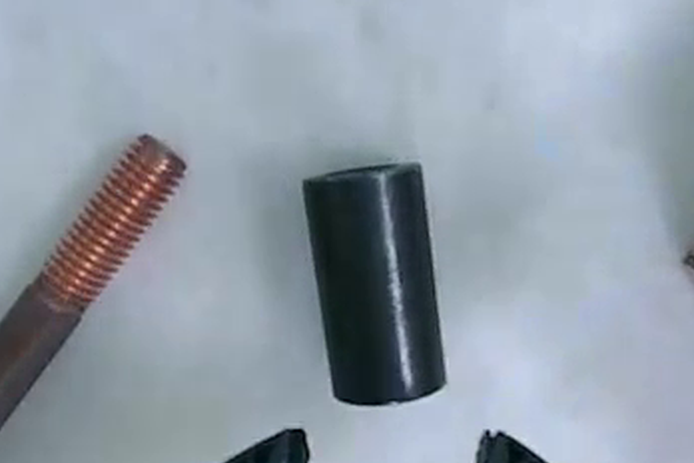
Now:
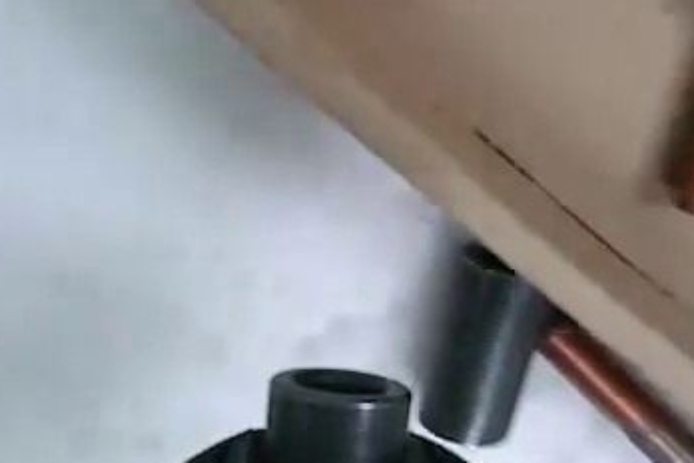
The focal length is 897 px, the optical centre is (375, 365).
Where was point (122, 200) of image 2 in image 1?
out of view
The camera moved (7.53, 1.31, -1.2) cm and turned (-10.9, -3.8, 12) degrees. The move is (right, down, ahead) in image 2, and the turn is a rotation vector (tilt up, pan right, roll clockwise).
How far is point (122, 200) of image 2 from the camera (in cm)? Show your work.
Match in image 1: out of view, so can't triangulate
Depth: about 16.0 cm
